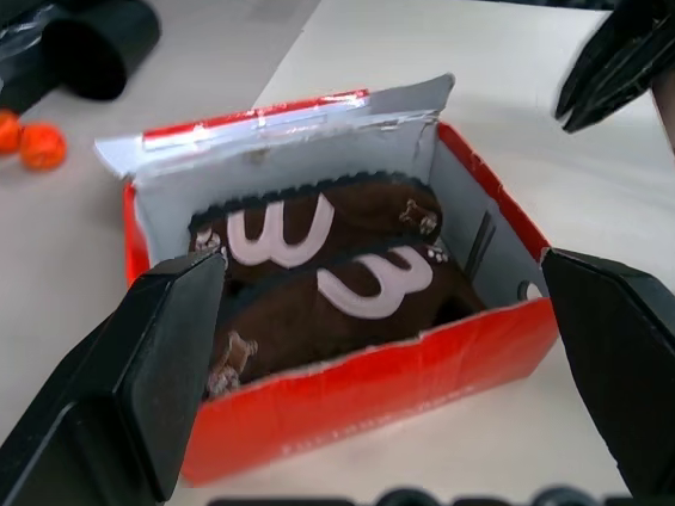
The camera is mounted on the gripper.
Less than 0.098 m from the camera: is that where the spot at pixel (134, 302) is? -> Yes.
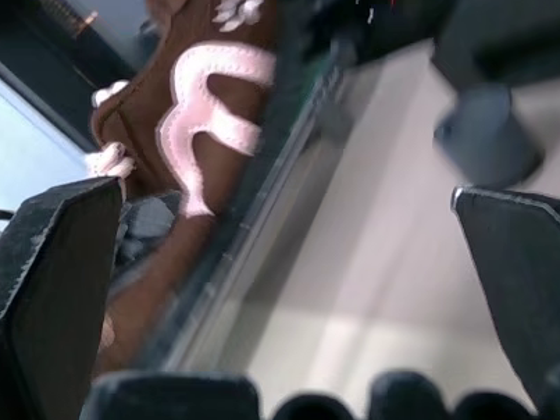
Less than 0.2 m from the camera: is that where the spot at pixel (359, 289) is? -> No.
